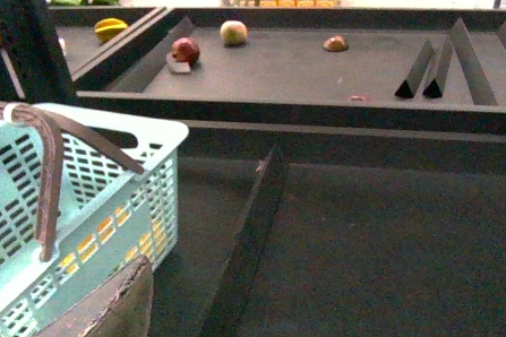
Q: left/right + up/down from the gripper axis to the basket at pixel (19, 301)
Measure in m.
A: The gripper should go 0.241 meters to the left and 0.208 meters down.
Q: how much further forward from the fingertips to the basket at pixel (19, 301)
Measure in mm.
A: Approx. 191 millimeters.
